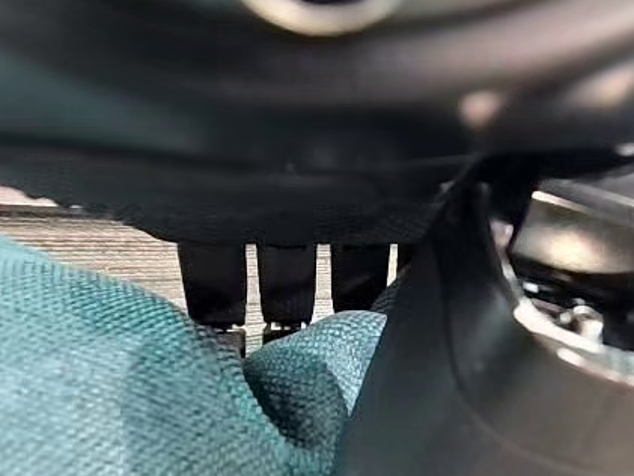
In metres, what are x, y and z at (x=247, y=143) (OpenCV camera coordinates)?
(-0.008, -0.011, 0.056)

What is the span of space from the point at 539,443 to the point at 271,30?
0.055 meters

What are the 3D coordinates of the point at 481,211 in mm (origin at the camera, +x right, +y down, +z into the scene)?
(22, -3, 61)

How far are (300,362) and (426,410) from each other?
23mm

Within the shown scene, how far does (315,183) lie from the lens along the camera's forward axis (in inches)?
2.43

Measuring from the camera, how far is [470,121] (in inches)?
2.11

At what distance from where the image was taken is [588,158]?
6.0 cm

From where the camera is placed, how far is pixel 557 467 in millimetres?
53

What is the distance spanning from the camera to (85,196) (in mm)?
69

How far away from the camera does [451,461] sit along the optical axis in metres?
0.059

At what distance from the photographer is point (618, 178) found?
0.195 ft

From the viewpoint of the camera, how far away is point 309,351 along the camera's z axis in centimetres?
7.7

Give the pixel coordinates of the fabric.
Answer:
[57, 410]

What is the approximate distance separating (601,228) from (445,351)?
1.03 inches

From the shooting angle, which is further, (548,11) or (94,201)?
(94,201)

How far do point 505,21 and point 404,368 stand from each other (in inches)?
1.79
